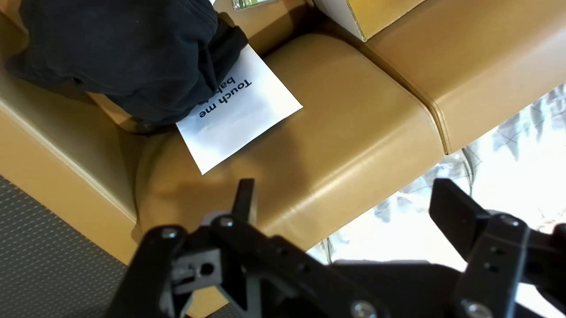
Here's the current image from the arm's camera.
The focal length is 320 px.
> which is nearer, the spot at <425, 63> or the spot at <71, 28>
Reply in plain English.
Between the spot at <71, 28> and the spot at <425, 63>, the nearer to the camera turns out to be the spot at <71, 28>.
> Let me know the depth of the spot at <112, 83>. Roughly is fine. Reply in plain English.
The z-distance from the camera to the spot at <112, 83> is 53 centimeters.
> From where this photo was taken, how far away is the spot at <288, 17>? Roughly is fine. Reply in plain English.
From the viewpoint of this photo, the spot at <288, 17> is 82 centimeters away.
> depth of the spot at <279, 67>
Roughly is fine. Reply in plain English.
The camera is separated from the spot at <279, 67> by 73 centimeters.
